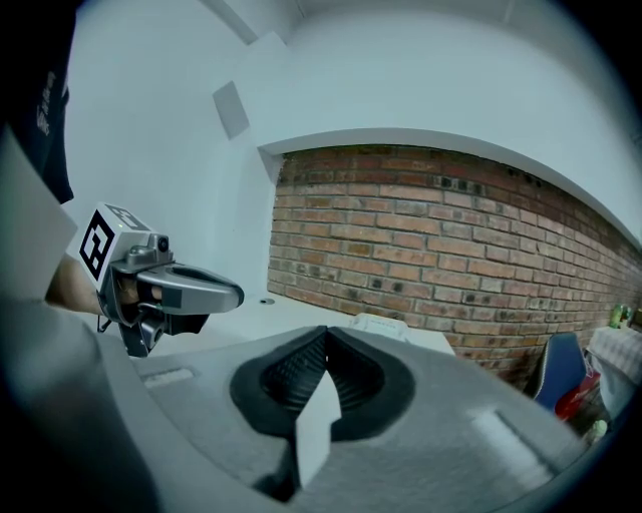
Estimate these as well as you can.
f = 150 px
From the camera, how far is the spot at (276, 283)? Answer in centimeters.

About 71.5 centimeters.

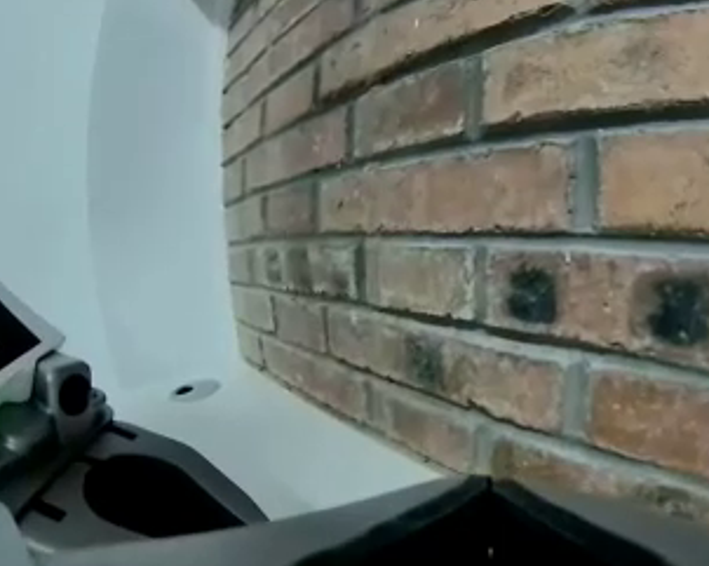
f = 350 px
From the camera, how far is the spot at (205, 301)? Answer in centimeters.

About 58.6 centimeters.

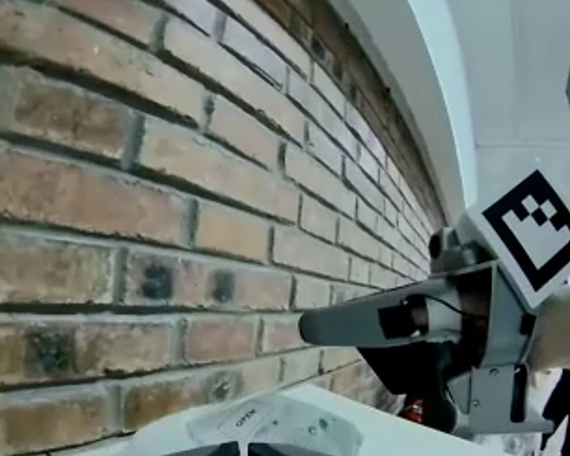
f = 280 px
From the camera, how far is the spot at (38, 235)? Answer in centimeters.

About 15.5 centimeters.

